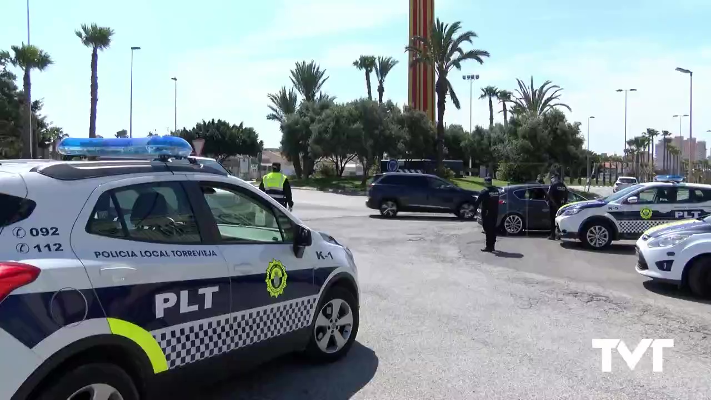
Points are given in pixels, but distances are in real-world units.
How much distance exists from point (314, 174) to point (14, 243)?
59.0 metres

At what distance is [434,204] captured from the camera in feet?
78.4

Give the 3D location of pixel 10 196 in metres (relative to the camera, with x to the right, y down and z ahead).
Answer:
(-1.83, -0.02, 3.33)

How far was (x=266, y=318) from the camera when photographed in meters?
4.65

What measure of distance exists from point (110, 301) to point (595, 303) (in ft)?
22.0

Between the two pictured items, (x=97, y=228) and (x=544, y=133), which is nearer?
(x=97, y=228)

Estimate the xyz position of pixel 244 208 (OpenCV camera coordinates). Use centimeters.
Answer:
(-90, 7, 511)

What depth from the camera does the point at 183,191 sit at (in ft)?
14.1

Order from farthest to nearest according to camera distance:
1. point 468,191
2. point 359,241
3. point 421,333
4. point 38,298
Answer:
point 468,191, point 359,241, point 421,333, point 38,298

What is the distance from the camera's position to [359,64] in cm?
6450

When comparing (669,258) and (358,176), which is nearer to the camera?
(669,258)

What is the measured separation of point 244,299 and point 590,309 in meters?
5.25

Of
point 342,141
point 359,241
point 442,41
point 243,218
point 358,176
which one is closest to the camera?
point 243,218

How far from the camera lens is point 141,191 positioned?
400cm

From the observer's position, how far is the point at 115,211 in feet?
12.3

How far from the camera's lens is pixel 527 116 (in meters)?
49.1

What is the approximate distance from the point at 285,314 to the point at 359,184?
44.9 metres

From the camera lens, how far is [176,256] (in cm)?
393

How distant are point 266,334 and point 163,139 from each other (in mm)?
1644

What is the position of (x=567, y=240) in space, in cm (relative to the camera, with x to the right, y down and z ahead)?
(550, 104, 1628)

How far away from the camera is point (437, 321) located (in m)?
7.25

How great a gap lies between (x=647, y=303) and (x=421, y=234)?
9.63 m

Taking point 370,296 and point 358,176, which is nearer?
point 370,296
